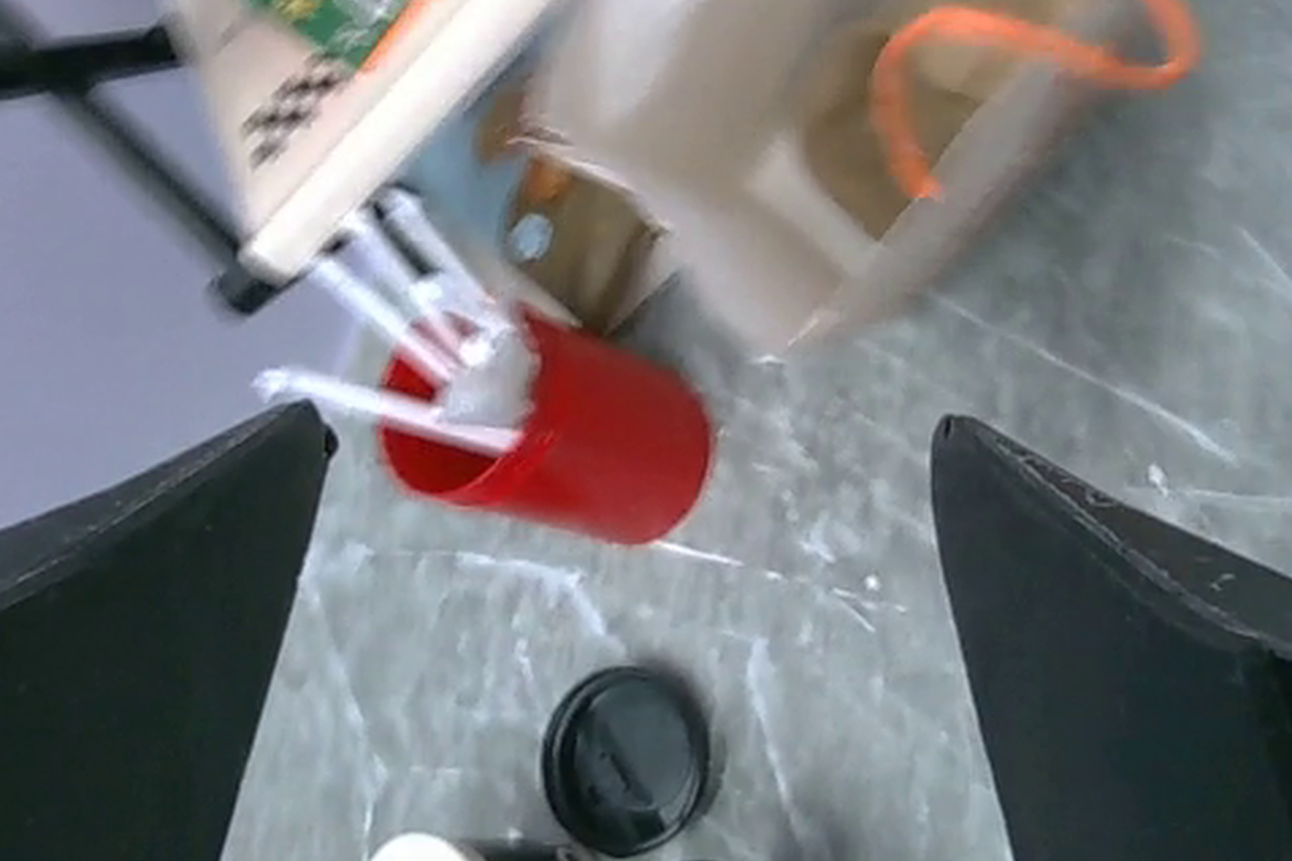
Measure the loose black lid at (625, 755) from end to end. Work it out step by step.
True size ~ 9.2 cm
Endpoints: (625, 667), (625, 856)
Apparent size = 856 - 667 = 189 px
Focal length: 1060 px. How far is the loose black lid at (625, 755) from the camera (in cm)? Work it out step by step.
Depth = focal length * true size / apparent size = 1060 * 9.2 / 189 = 51.6 cm
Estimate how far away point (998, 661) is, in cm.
12.1
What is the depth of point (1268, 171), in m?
0.479
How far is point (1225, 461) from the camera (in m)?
0.454
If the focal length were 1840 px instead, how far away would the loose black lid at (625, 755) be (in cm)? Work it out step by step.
Depth = focal length * true size / apparent size = 1840 * 9.2 / 189 = 89.6 cm
